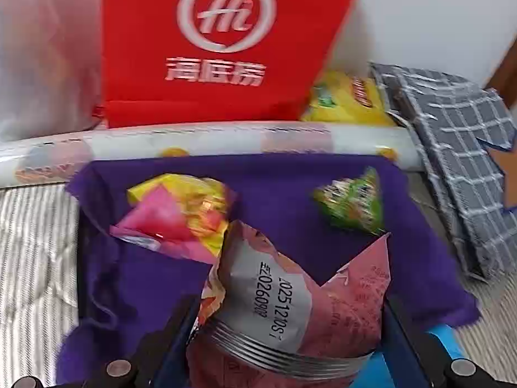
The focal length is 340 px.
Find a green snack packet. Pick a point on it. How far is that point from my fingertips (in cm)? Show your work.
Where the fingertips would meet: pixel (289, 301), depth ~ 13.1 cm
Green snack packet: pixel (349, 202), depth ~ 31.4 cm
Forward = object depth - fingertip depth = 31.4 - 13.1 = 18.3 cm
Right of the fingertips ~ 5.6 cm
Down from the fingertips ~ -4.4 cm
Total distance = sqrt(forward**2 + right**2 + down**2) = sqrt(18.3**2 + 5.6**2 + (-4.4)**2) = 19.6 cm
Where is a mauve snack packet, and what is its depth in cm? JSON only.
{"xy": [257, 290], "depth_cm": 9.1}
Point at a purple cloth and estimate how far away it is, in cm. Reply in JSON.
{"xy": [131, 287], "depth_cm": 24.2}
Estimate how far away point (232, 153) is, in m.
0.320
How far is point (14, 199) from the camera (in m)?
0.252
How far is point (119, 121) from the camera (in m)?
0.319
